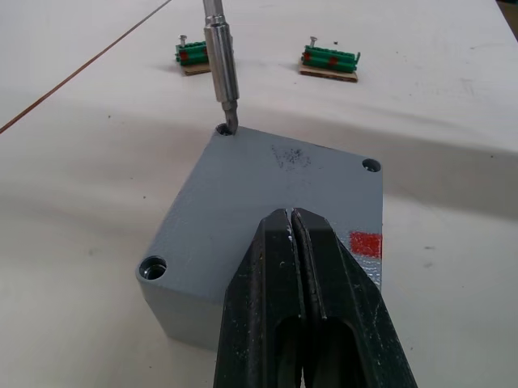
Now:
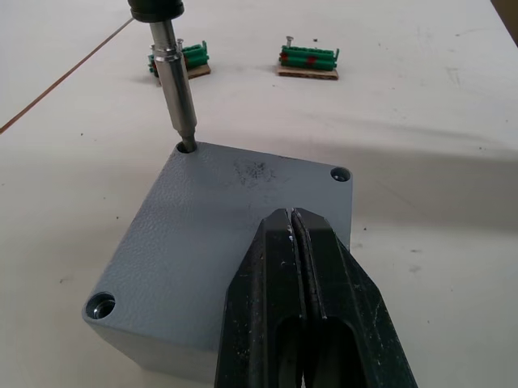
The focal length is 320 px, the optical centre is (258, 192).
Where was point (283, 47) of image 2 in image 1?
[306, 47]
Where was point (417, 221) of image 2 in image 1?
[431, 220]
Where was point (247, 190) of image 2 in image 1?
[284, 173]
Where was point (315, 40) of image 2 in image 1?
[335, 43]
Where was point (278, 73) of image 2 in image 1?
[300, 72]
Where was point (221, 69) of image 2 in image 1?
[245, 63]
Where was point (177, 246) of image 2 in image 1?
[222, 219]
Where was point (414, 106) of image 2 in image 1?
[430, 112]
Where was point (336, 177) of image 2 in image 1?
[366, 168]
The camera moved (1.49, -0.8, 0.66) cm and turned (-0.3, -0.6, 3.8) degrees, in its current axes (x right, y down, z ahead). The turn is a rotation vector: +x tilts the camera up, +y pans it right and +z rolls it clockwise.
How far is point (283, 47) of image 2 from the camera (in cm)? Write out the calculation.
In image 1: (306, 47)
Lens distortion: small
With the camera's turn undone = (306, 47) rotated by (0.3, 0.6, -3.8) degrees = (300, 42)
Shift in x = 300 − 283 = 17 px
Pixels from centre = 300 − 258 = 42 px
Depth = (focal length × move right − pixels from centre × move ahead) / shift = (320 × 1.49 − 42 × 0.66) / 17 = (476.8 − 27.72) / 17 = 449.08 / 17 = 26.4 cm
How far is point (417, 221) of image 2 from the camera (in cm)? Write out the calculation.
In image 1: (431, 220)
Lens distortion: small
With the camera's turn undone = (431, 220) rotated by (0.3, 0.6, -3.8) degrees = (437, 207)
Shift in x = 437 − 417 = 20 px
Pixels from centre = 437 − 258 = 179 px
Depth = (focal length × move right − pixels from centre × move ahead) / shift = (320 × 1.49 − 179 × 0.66) / 20 = (476.8 − 118.14) / 20 = 358.66 / 20 = 17.9 cm
